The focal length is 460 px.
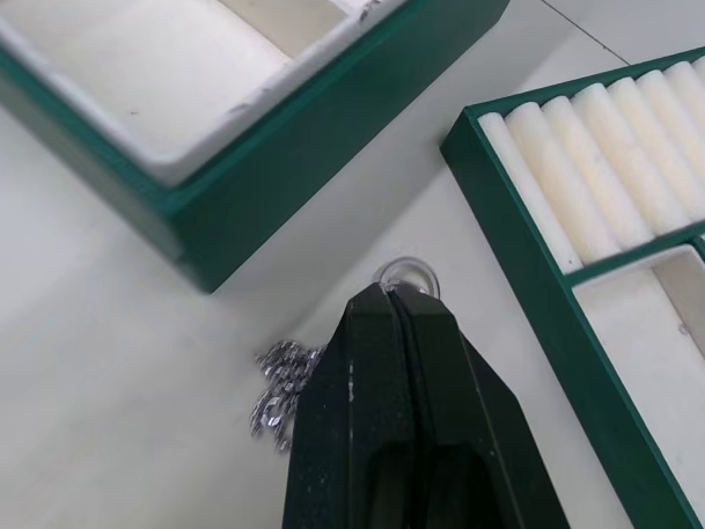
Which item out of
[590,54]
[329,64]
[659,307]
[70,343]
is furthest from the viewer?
[590,54]

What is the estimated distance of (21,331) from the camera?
12.4 cm

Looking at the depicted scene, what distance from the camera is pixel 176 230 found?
0.10m

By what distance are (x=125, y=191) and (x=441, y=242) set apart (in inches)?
3.95

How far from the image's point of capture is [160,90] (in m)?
0.16

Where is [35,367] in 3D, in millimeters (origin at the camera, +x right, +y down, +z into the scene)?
(-86, 28, 122)

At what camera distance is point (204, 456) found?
0.396 feet

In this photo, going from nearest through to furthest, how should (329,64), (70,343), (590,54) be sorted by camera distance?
1. (329,64)
2. (70,343)
3. (590,54)

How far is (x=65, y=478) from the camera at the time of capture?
4.50 inches

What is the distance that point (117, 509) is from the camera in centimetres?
11.4

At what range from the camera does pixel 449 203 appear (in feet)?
0.53

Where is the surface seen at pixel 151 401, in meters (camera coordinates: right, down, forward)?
(-0.055, 0.038, 0.124)

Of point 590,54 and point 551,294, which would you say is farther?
point 590,54

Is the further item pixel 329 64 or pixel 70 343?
pixel 70 343

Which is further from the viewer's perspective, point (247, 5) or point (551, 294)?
point (247, 5)

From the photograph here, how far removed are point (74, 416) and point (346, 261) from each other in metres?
0.09

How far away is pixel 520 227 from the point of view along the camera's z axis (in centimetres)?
14.4

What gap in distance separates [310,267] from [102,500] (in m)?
0.08

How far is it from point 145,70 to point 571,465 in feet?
0.63

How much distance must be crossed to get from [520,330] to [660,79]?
4.52 inches

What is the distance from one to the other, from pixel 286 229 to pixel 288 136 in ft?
0.15

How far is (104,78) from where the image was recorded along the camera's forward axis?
154mm

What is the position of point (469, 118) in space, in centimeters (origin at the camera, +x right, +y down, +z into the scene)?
(3.9, -4.9, 15.0)
